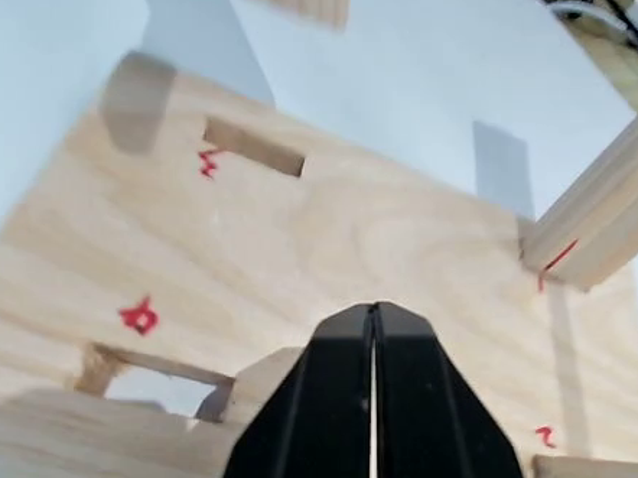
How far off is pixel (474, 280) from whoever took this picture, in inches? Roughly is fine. 6 in
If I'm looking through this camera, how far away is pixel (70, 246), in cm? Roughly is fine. 13 cm
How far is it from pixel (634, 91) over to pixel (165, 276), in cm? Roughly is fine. 46 cm
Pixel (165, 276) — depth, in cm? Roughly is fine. 13 cm
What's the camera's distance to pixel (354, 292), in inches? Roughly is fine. 6 in
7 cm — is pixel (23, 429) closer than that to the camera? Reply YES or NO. NO
